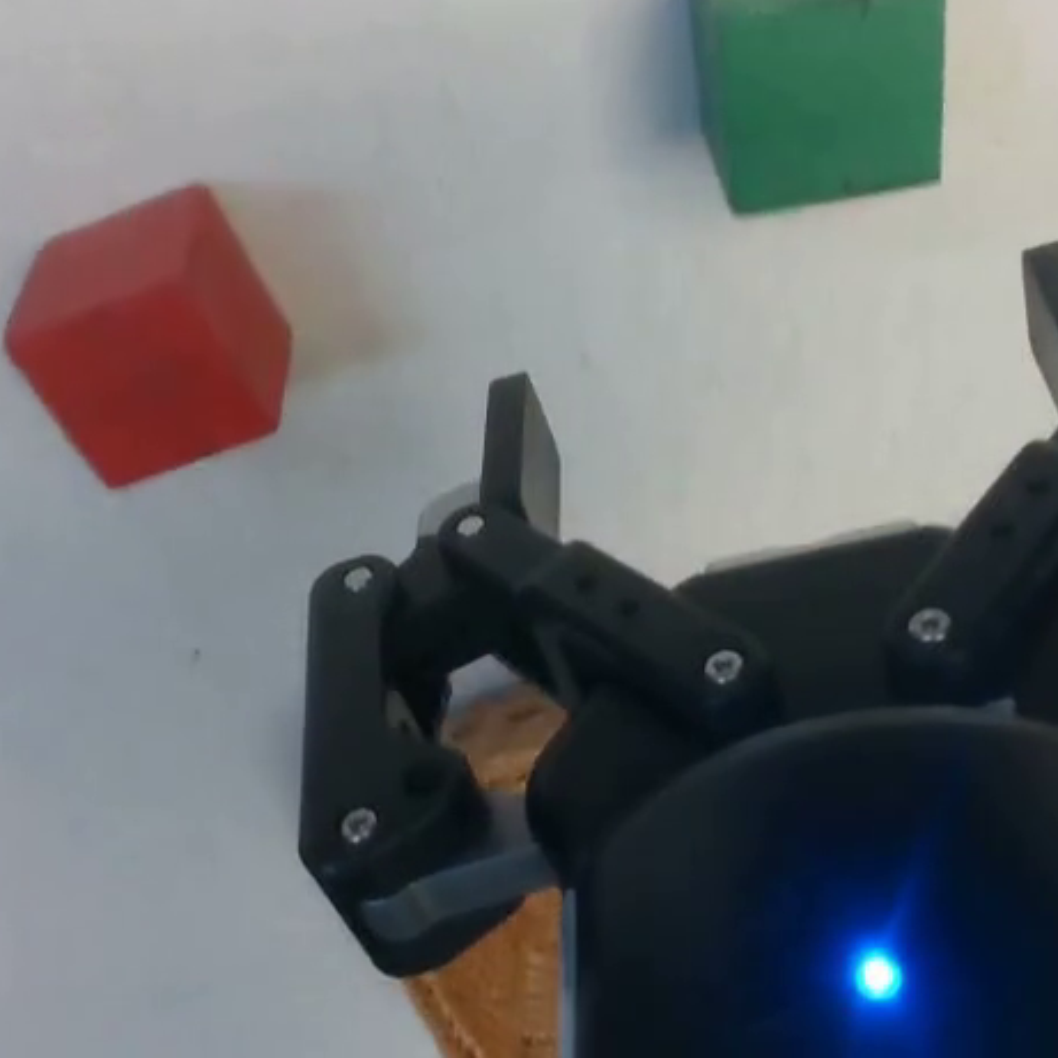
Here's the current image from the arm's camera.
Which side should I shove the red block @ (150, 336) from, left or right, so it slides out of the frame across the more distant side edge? left
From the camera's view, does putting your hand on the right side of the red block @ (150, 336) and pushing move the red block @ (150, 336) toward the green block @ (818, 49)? no
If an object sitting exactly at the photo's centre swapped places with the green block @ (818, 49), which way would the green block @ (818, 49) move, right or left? left
